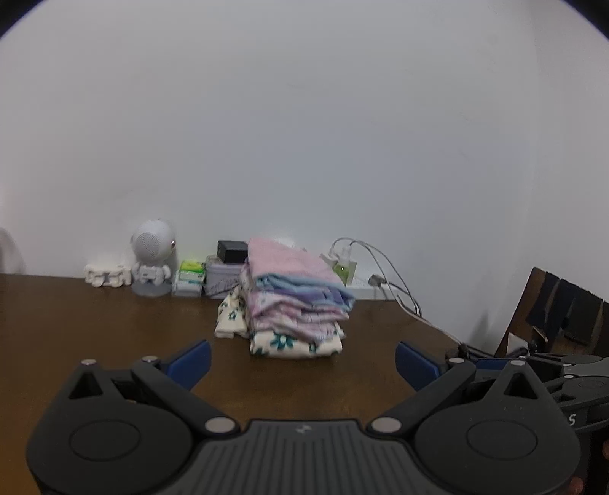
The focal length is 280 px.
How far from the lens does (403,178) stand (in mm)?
644

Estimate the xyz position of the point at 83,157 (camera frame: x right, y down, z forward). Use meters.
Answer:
(-0.427, -0.229, 0.384)

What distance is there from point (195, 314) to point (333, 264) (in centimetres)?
28.8

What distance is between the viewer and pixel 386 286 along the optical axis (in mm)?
663

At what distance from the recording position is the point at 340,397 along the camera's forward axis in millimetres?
318

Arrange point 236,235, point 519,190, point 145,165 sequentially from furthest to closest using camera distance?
point 519,190 > point 236,235 > point 145,165

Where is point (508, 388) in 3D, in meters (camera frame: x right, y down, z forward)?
(0.067, 0.037, 0.070)

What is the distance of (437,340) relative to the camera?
19.86 inches

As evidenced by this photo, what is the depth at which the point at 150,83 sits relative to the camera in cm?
38.5

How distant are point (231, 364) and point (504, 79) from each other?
1227 mm

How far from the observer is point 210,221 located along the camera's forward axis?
52.8 centimetres

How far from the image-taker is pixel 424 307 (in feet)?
2.694

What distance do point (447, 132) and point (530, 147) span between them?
0.582 metres

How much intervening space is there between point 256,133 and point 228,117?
65 millimetres

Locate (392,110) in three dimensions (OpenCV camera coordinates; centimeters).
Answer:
(20.9, -39.7, 57.2)

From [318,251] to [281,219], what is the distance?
11.3cm

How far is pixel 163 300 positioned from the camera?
455 millimetres

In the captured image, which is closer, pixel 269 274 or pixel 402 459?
pixel 402 459

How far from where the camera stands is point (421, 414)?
0.210 ft

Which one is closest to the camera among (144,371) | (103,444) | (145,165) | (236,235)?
(103,444)

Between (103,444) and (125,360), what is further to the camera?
(125,360)

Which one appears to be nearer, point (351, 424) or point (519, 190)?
point (351, 424)

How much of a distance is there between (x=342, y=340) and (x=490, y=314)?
0.928 meters
